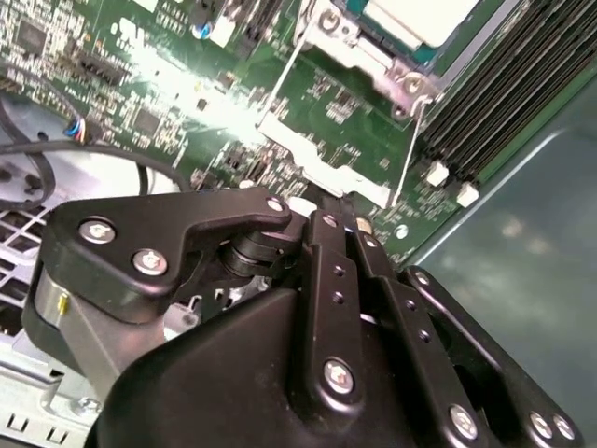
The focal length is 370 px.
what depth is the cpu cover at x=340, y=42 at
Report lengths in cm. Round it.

about 16cm

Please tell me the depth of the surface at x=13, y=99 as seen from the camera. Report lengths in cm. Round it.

about 19cm

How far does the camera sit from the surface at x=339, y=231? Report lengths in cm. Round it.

about 12cm

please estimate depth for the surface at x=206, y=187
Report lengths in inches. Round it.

about 8in

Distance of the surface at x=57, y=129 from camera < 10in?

yep

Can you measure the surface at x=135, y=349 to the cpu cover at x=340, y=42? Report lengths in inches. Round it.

about 6in

